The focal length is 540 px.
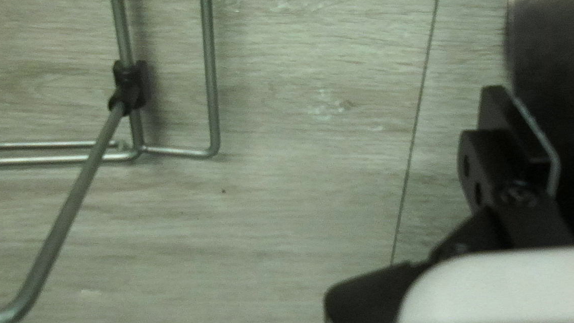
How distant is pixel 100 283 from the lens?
29.1 cm

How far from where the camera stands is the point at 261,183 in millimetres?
261

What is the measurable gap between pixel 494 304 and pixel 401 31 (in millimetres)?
166

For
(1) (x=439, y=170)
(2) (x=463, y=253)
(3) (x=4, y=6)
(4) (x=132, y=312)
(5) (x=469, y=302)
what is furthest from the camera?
(4) (x=132, y=312)

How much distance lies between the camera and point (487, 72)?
23.5 centimetres

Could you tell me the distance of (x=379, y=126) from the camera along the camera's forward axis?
247 millimetres

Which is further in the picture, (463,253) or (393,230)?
(393,230)

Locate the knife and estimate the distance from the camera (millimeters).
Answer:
[550,10], 130 millimeters

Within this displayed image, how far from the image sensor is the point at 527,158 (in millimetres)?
121

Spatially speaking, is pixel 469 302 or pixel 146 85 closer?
pixel 469 302

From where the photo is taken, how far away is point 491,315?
0.074 metres

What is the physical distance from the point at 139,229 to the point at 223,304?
6.5 centimetres

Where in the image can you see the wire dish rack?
(114, 87)

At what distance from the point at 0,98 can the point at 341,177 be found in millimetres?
150

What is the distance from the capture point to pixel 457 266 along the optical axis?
0.083 m

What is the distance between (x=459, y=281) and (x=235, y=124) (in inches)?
6.86

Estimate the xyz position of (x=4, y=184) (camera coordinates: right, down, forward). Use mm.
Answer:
(-126, 10, 256)

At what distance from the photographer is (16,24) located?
21.7 cm

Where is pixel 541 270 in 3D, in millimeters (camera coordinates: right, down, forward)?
(38, 16, 80)
